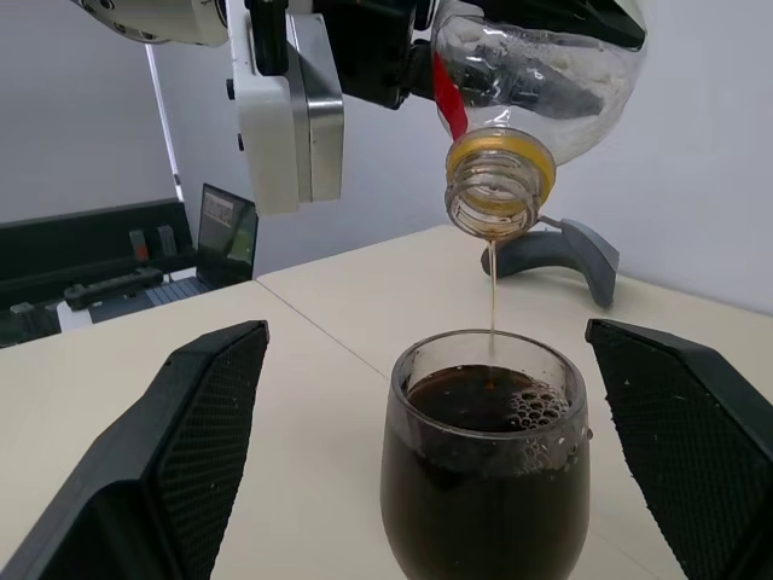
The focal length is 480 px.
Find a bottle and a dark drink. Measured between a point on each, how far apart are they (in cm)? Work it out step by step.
Bottle: at (533, 91), depth ≈ 14.2 cm
Dark drink: at (489, 504), depth ≈ 12.8 cm
Offset across the image ≈ 11.9 cm
Depth offset = 14.2 - 12.8 = 1.4 cm
Straight-line distance = √(offset across the image² + depth offset²) = √(11.9² + 1.4²) = 12.0 cm
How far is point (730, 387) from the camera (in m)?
0.07
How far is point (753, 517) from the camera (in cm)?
5.9
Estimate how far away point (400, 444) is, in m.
0.14
